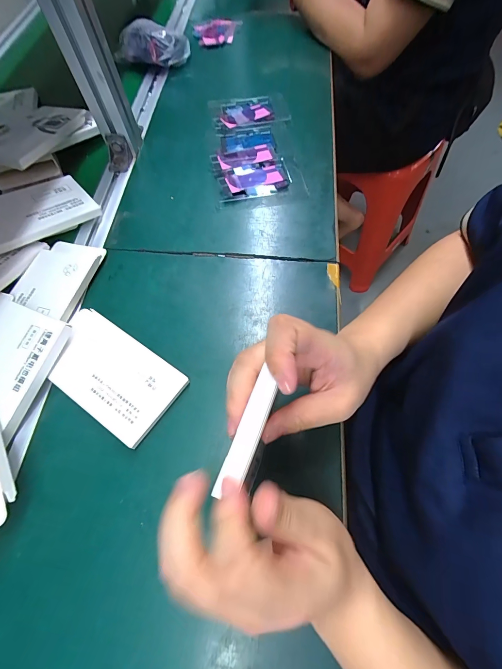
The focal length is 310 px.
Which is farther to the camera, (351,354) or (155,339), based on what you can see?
(155,339)

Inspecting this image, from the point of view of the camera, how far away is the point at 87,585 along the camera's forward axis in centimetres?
25.3

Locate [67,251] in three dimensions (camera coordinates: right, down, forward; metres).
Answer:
(-0.228, -0.103, 0.390)

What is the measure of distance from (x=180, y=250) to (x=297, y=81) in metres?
0.463

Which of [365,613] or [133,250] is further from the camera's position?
[133,250]

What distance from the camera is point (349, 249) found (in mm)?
1063

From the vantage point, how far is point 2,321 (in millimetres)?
323

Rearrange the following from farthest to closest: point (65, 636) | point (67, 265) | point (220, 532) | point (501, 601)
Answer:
point (67, 265)
point (65, 636)
point (501, 601)
point (220, 532)

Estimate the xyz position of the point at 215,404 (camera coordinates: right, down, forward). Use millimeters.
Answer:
(-36, 71, 318)

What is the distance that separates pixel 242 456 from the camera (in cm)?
16.8

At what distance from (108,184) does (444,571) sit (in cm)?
55.8

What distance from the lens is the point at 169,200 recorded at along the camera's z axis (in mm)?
437

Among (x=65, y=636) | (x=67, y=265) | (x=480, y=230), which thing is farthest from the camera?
(x=67, y=265)

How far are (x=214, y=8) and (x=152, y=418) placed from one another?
40.15 inches

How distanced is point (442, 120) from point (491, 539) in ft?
2.845

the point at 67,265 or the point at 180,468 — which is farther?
the point at 67,265

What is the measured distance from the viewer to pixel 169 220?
42.0 centimetres

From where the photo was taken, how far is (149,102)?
1.816 feet

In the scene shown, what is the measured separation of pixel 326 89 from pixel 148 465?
2.175 feet

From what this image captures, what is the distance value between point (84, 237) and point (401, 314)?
39.8 centimetres

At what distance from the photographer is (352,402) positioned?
0.709 feet

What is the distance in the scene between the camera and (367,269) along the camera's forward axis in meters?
1.124

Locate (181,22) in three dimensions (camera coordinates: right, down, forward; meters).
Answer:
(-0.159, -0.714, 0.716)
